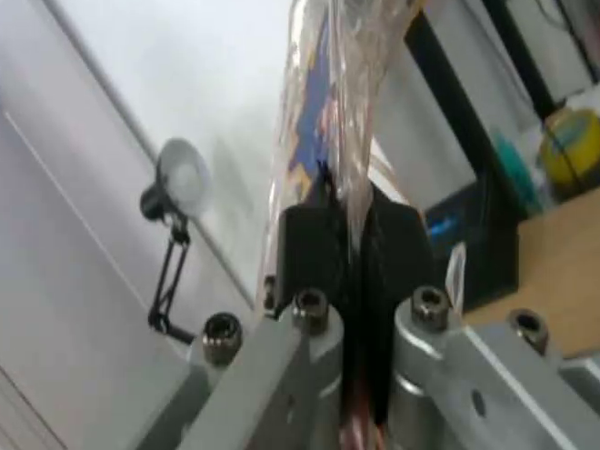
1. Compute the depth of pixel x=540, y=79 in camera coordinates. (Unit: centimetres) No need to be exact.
127 centimetres
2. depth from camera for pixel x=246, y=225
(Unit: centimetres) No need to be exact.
108 centimetres
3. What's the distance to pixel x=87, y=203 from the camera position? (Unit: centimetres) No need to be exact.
125 centimetres
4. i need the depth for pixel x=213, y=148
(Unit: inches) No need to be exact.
40 inches
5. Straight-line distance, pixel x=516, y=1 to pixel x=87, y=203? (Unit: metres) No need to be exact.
1.49 metres
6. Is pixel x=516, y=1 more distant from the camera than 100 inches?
No
